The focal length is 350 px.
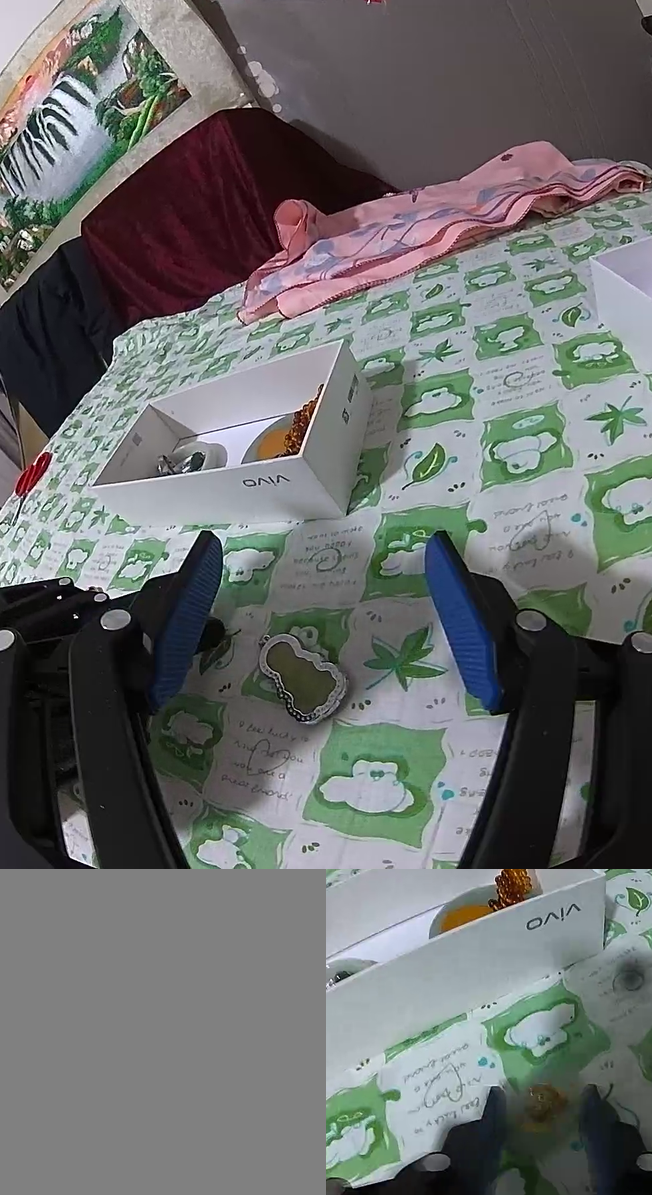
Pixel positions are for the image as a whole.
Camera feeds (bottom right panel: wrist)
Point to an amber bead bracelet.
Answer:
(513, 881)

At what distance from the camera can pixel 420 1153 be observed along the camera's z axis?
0.416ft

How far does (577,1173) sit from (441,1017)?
90 millimetres

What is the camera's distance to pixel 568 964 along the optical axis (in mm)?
165

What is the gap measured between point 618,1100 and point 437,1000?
0.280 feet

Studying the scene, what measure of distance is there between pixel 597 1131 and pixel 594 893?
0.332 ft

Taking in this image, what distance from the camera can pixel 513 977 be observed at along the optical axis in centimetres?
15.7

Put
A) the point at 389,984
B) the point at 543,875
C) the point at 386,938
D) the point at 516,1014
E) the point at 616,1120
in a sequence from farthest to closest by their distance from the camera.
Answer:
the point at 386,938 > the point at 543,875 > the point at 516,1014 > the point at 389,984 > the point at 616,1120

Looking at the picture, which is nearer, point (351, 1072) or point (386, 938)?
point (351, 1072)

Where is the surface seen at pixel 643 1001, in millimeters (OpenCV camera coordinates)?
(68, -13, 144)

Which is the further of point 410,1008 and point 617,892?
point 617,892

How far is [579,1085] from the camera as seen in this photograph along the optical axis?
13.0 cm

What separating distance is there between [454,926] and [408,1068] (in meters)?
0.083

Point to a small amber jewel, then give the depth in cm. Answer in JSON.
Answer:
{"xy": [543, 1099], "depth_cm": 12.9}

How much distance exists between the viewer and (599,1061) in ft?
0.438

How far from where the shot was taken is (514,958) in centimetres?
14.9

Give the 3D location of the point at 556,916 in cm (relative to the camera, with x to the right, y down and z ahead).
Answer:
(2.8, -4.9, 14.1)

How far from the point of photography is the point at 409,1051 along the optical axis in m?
0.156

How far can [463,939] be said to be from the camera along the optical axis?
13.2 cm
